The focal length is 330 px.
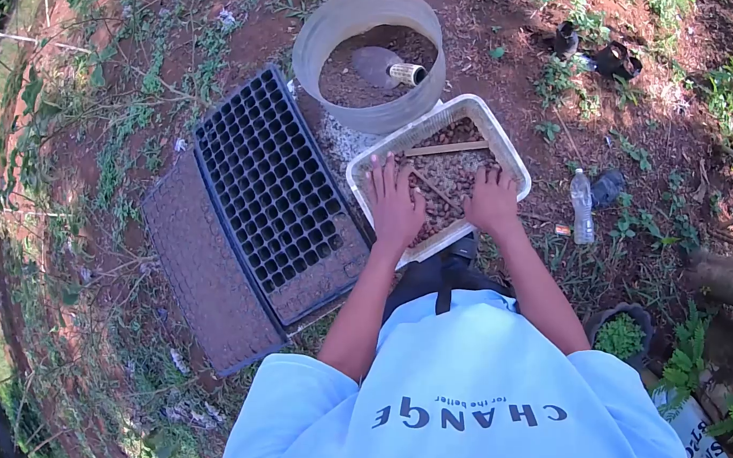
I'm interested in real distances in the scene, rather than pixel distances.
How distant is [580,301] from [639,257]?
1.117 feet

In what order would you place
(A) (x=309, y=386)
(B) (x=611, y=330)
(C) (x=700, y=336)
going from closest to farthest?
(A) (x=309, y=386), (C) (x=700, y=336), (B) (x=611, y=330)

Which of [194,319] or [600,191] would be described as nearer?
[194,319]

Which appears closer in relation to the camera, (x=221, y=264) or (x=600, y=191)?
(x=221, y=264)

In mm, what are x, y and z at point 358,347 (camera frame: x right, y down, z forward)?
(-14, 157, 420)

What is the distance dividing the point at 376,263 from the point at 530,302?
9.32 inches

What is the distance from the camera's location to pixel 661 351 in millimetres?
924

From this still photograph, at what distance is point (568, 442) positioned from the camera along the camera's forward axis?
6.69 inches

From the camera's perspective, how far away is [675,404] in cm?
61.7

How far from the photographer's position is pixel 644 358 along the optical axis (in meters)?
0.881

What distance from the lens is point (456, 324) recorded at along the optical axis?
391 mm

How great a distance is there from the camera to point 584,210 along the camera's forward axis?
1112 millimetres

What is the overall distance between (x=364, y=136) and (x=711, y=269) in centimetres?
141.0

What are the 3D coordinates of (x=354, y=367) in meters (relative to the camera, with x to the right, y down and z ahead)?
(-0.021, 0.179, 0.399)

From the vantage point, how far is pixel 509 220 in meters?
0.461

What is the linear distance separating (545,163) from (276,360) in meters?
1.289

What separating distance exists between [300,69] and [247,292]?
19.12 inches

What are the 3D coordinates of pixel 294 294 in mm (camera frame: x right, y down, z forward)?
(-157, 138, 683)

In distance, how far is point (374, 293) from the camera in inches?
18.82

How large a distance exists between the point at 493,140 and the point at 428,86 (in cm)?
17.2

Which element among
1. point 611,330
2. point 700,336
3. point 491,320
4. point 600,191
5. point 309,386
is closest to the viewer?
point 309,386

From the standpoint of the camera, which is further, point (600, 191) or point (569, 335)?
point (600, 191)

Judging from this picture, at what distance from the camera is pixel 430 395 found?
25.2cm
